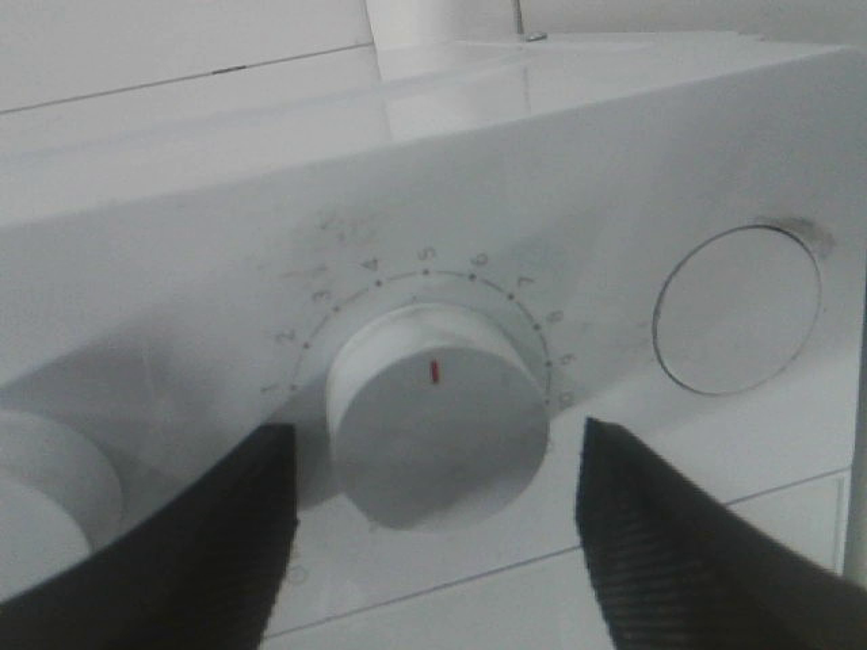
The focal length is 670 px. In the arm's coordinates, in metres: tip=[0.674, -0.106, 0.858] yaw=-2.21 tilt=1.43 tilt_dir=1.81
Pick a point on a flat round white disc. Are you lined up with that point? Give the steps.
Flat round white disc: pixel (738, 312)
Spot straight below the gripper: (476, 464)
Gap right in the picture ≈ -0.018 m, after correcting for the viewing angle (in raw pixels, the point is right of the landing spot)
Gap up in the picture ≈ -0.001 m
Picture right, in the arm's axes = (cos(yaw), sin(yaw)) = (cos(-2.21), sin(-2.21)) = (-0.597, -0.803)
Picture up, in the arm's axes = (-sin(yaw), cos(yaw)) = (0.803, -0.597)
Move = gap right × picture right + gap up × picture up = -0.018 × (-0.597, -0.803) + (-0.001) × (0.803, -0.597) = (0.010, 0.015) m
Goal = tip + move = (0.674, -0.106) + (0.010, 0.015) = (0.684, -0.091) m
Length of the move = √(0.010² + 0.015²) = 0.018 m
Lined up (within 0.02 m)? 0.018 < 0.02, so yes
